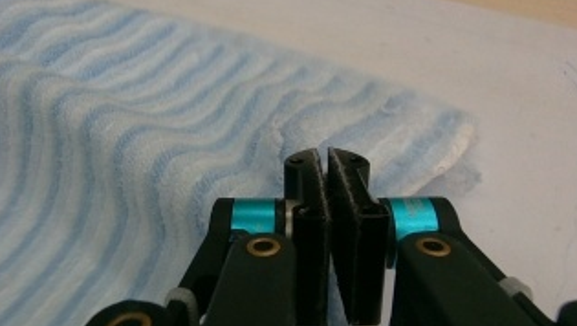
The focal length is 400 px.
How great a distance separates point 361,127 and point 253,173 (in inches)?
2.04

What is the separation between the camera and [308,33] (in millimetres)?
226

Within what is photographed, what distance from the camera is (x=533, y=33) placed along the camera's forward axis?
21.3 cm

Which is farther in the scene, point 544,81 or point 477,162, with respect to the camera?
point 544,81

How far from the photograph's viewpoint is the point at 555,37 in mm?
210

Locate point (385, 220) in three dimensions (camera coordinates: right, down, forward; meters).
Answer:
(0.019, 0.011, 0.078)

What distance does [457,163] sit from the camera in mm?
167

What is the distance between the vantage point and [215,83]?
193mm

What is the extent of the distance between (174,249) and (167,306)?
7.3 cm

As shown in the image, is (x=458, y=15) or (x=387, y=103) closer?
(x=387, y=103)

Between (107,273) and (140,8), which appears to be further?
(140,8)

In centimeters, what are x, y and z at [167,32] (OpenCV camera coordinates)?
(-6.5, -7.1, 21.4)

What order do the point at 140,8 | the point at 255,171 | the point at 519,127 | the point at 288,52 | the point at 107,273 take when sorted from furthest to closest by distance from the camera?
the point at 140,8, the point at 288,52, the point at 519,127, the point at 255,171, the point at 107,273

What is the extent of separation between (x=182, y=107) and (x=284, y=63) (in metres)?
0.058

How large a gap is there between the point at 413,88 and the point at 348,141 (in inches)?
2.09

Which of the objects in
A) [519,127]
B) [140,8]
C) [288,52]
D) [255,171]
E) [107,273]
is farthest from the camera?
[140,8]

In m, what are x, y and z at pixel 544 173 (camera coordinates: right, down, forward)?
(0.104, 0.004, 0.162)

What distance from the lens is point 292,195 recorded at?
9.9 centimetres

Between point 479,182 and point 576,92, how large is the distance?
7.3cm

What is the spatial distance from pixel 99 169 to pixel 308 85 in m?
0.100

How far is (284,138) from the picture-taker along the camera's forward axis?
166 mm

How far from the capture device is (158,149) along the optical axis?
5.99 inches

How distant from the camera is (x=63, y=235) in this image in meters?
0.148
